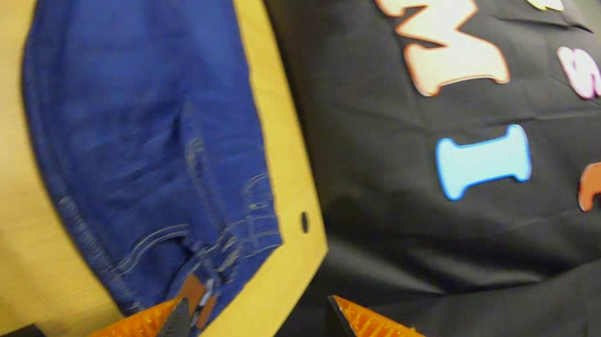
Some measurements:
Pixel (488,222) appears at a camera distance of 595mm.
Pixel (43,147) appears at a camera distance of 120mm.
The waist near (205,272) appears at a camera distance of 242mm.
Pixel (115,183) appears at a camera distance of 177mm.
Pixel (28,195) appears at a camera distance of 106mm.
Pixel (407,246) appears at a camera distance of 674mm.
